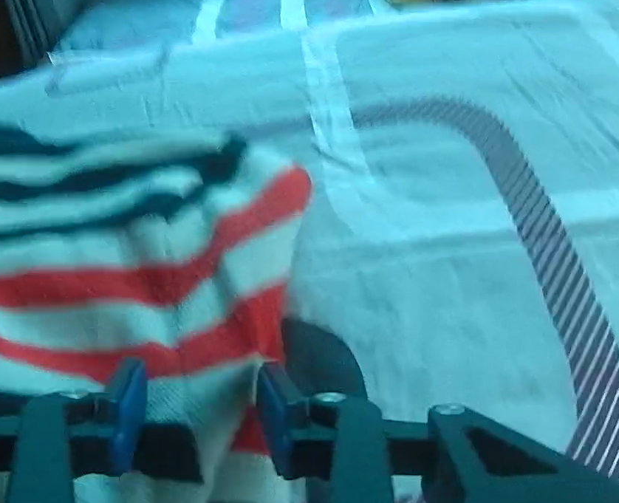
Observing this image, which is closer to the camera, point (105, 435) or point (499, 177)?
point (105, 435)

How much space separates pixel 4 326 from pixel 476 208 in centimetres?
21.9

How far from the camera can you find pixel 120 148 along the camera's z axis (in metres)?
0.271

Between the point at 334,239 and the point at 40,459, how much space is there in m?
0.200

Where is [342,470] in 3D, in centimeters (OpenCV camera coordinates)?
(0.6, 3.1, 7.5)

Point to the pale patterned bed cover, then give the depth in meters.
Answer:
(512, 185), 0.271 meters

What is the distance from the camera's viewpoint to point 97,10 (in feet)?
4.446

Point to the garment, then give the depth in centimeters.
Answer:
[84, 275], 20.5 centimeters

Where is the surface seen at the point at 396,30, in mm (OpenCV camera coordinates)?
(73, -170, 403)

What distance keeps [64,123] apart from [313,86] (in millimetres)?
182

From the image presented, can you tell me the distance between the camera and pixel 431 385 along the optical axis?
201 mm

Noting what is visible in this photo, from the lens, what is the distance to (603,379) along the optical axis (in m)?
0.191

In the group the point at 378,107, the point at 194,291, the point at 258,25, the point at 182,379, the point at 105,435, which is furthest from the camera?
the point at 258,25

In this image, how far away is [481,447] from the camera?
86mm

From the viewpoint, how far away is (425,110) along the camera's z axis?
0.324m

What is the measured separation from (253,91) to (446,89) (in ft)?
0.424

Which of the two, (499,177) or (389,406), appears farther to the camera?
(499,177)

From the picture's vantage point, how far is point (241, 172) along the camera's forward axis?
0.777 feet

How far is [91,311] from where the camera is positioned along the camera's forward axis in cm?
19.2
